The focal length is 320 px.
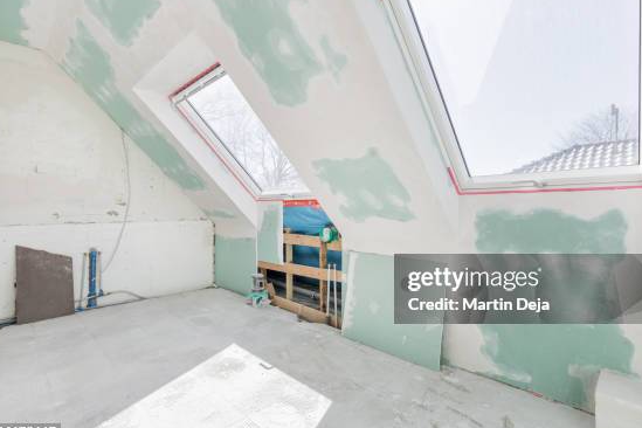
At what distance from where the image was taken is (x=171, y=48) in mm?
2234

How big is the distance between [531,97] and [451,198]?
2.27 feet

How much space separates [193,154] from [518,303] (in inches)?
115

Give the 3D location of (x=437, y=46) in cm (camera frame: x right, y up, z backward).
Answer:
(57, 82, -155)

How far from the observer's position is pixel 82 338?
106 inches

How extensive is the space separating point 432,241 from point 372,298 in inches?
26.8

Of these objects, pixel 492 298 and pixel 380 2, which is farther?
pixel 492 298

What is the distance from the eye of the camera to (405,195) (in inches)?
78.7

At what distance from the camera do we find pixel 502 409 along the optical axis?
5.63ft

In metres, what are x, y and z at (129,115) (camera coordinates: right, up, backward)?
(-1.88, 0.97, -3.23)

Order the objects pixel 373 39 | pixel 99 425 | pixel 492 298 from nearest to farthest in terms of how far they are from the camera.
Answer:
pixel 373 39, pixel 99 425, pixel 492 298

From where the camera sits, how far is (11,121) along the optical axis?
9.84 ft

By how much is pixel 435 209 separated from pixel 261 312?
2.12 metres

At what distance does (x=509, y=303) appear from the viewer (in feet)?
6.45

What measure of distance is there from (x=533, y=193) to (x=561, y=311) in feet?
2.21

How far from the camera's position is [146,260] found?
382 cm

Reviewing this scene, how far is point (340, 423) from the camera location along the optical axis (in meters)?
1.63

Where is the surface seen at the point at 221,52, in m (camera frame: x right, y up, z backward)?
(-0.57, 0.93, -1.86)

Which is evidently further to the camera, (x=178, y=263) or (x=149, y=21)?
(x=178, y=263)

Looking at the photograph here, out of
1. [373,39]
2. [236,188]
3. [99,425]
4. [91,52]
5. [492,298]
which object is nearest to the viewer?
[373,39]

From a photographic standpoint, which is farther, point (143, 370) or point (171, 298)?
point (171, 298)

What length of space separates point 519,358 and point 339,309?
1526mm

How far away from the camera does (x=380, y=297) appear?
97.3 inches
